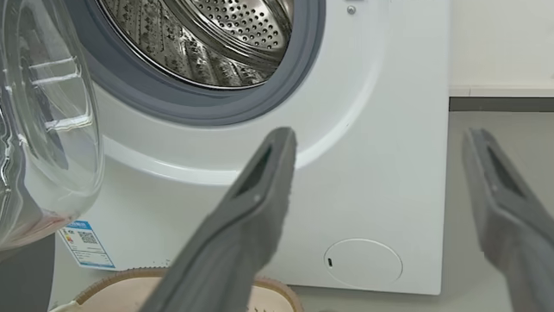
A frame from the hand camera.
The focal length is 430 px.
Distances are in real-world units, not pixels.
point-to-point distance the spot at (133, 21)–the spot at (225, 252) - 0.794 meters
viewer distance to the spot at (225, 252) - 0.085 meters
the spot at (139, 252) / the spot at (133, 56) distance - 0.322 meters
